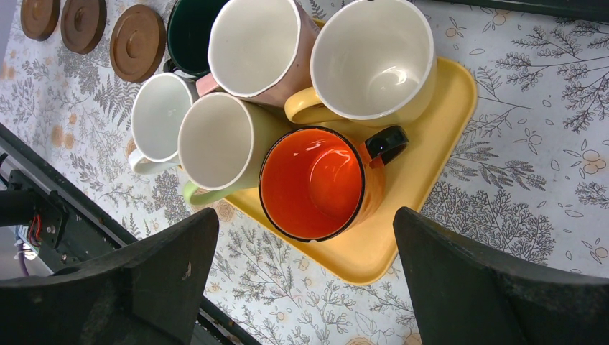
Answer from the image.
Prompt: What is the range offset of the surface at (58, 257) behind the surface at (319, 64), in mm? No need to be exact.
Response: Roughly 310 mm

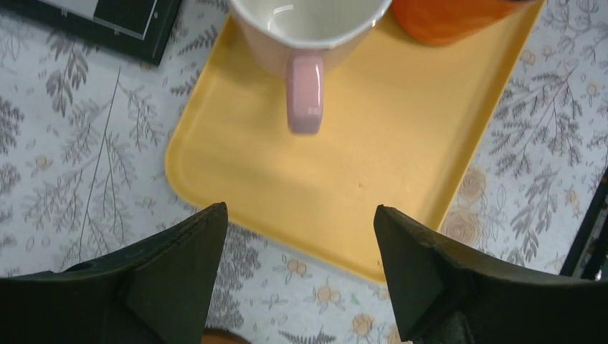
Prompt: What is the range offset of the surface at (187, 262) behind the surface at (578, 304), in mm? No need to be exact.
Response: Roughly 55 mm

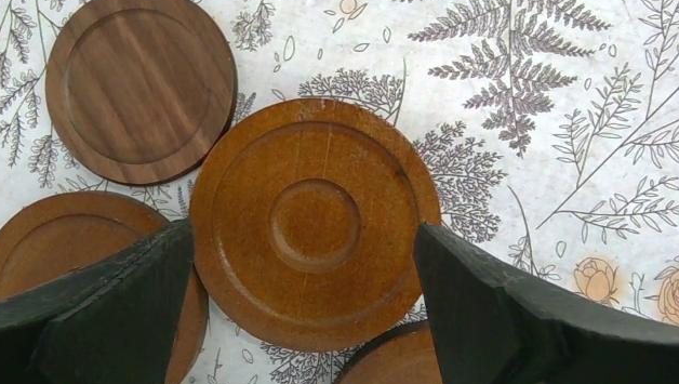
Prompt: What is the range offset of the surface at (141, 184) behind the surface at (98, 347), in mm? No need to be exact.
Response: Roughly 123 mm

